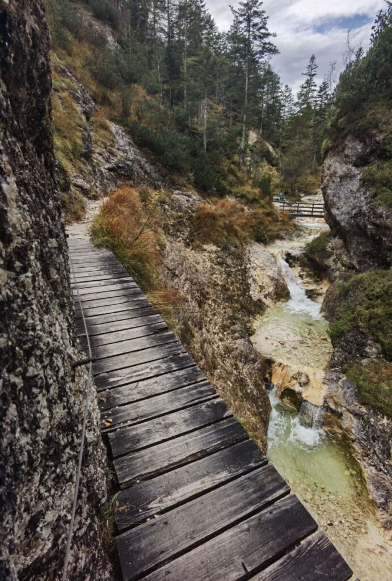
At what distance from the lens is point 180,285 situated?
699 centimetres

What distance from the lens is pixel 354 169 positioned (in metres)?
10.7

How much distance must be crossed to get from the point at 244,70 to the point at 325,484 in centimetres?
2968

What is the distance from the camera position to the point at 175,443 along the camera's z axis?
2.10m

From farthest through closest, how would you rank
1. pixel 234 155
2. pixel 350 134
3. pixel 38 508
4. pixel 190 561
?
pixel 234 155
pixel 350 134
pixel 190 561
pixel 38 508

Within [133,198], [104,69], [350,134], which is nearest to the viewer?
[133,198]

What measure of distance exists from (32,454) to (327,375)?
7455mm

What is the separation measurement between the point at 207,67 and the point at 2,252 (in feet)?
88.7

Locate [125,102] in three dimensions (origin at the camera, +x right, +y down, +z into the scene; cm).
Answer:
(-389, -1029, 1455)

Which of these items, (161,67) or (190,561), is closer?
(190,561)

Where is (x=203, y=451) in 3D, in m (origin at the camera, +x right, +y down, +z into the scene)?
(0.06, 1.25, 2.05)

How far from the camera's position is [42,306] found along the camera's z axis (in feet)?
4.40

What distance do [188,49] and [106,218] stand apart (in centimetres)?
3135

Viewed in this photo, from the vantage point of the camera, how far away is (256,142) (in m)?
32.2

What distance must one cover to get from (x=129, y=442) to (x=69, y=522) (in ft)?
2.83

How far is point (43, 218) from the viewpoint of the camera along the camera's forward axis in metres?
1.57

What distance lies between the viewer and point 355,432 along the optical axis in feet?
19.3

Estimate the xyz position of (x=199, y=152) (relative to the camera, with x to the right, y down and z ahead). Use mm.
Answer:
(228, -7943, 15234)

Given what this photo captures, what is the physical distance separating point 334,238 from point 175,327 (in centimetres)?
995

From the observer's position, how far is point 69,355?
161cm

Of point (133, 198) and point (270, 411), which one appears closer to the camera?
point (270, 411)

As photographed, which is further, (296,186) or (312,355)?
(296,186)

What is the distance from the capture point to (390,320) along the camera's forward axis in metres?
6.79
